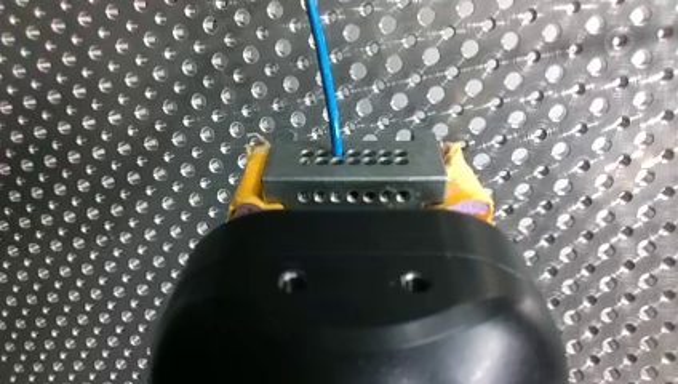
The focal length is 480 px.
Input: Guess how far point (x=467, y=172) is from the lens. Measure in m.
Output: 0.122 metres, roughly.
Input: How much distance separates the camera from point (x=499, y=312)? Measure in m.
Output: 0.070 metres, roughly.
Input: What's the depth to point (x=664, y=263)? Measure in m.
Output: I'd say 0.265 metres.
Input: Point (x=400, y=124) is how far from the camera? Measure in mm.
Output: 271 millimetres.
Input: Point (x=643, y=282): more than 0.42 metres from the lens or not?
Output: no
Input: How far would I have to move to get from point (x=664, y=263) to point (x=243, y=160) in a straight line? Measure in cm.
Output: Close to 24.8 centimetres.
